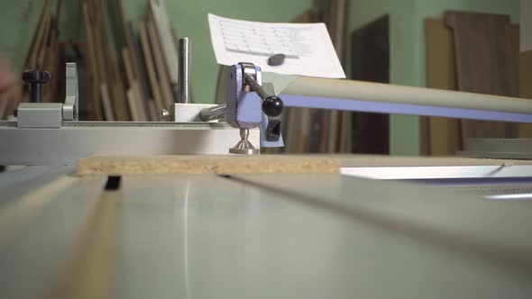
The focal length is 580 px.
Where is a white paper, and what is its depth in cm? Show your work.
Location: (275, 40)
Edges: (212, 33), (338, 60)
Apparent span = sqrt((338 - 212)^2 + (60 - 33)^2) = 129 px
Real span ≈ 30.6 cm
Distance = focal length * real span / apparent span = 580 * 30.6 / 129 = 137.6 cm
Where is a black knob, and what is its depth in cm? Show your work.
Location: (36, 83)
Edges: (35, 69), (37, 102)
Apparent span = sqrt((37 - 35)^2 + (102 - 69)^2) = 33 px
Real span ≈ 6.6 cm
Distance = focal length * real span / apparent span = 580 * 6.6 / 33 = 116.0 cm
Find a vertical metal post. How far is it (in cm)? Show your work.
Location: (184, 70)
Edges: (184, 38), (184, 103)
Apparent span = 103 - 38 = 65 px
Real span ≈ 14.1 cm
Distance = focal length * real span / apparent span = 580 * 14.1 / 65 = 125.8 cm
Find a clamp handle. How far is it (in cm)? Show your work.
Location: (267, 100)
Edges: (244, 73), (279, 114)
Apparent span = sqrt((279 - 244)^2 + (114 - 73)^2) = 54 px
Real span ≈ 8.0 cm
Distance = focal length * real span / apparent span = 580 * 8.0 / 54 = 85.9 cm
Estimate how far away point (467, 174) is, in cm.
102.0
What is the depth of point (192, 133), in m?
1.078
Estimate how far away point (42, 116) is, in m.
1.072
